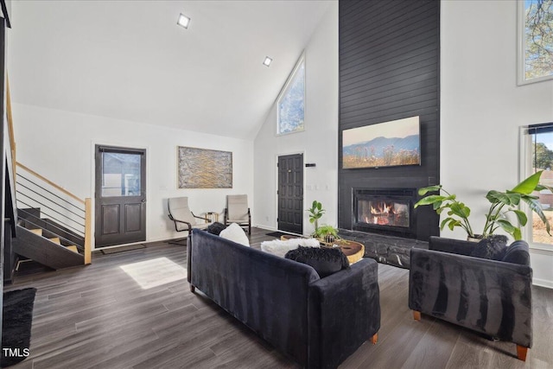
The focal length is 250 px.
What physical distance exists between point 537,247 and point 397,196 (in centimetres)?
192

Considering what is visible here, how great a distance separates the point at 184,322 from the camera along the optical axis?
2.37 m

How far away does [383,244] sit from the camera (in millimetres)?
4297

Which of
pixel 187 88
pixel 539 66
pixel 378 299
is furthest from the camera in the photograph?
pixel 187 88

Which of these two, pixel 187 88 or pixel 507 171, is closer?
pixel 507 171

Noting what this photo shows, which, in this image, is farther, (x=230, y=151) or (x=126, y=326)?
(x=230, y=151)

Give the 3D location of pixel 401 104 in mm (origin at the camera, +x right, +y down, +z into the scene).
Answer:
(2340, -1490, 4633)

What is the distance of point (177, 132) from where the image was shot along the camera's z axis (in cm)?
604

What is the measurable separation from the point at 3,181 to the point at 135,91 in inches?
142

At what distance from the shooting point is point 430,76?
429 cm

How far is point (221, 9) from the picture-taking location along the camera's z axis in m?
4.34

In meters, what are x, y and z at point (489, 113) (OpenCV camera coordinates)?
(3.18, -1.06, 3.69)

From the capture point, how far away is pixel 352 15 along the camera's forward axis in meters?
5.32

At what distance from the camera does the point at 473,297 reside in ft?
6.83

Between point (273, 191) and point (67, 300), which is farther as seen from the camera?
point (273, 191)

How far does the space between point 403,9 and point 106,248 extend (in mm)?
7394

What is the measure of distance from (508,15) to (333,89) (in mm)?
2945

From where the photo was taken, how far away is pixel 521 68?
3.42 meters

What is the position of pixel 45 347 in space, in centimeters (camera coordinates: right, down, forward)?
(-186, 132, 199)

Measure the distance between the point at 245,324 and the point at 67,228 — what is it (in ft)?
14.2

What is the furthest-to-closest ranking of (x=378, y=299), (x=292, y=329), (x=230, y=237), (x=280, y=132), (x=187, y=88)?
(x=280, y=132), (x=187, y=88), (x=230, y=237), (x=378, y=299), (x=292, y=329)

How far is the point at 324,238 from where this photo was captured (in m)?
3.75

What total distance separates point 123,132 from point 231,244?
4.40 metres
